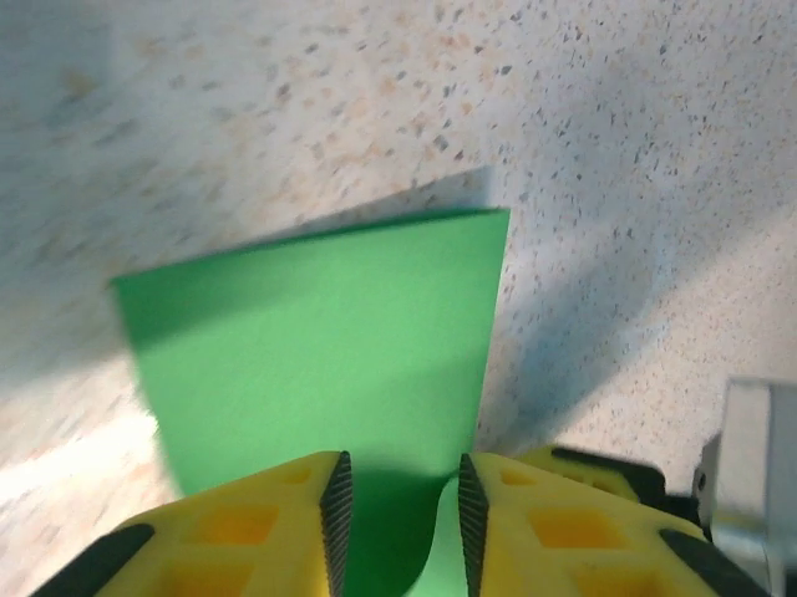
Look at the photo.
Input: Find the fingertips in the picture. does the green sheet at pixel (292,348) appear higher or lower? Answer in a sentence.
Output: The green sheet at pixel (292,348) is higher in the picture.
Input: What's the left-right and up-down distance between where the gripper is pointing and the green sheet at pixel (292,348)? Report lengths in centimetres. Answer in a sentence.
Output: Move 2.9 centimeters to the left and 0.5 centimeters up to align with the green sheet at pixel (292,348).
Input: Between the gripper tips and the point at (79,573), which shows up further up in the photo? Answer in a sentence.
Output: In the photo, the gripper tips appear further up.
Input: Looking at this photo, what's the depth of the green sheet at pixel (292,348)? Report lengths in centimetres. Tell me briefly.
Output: Maybe 12.4 centimeters.
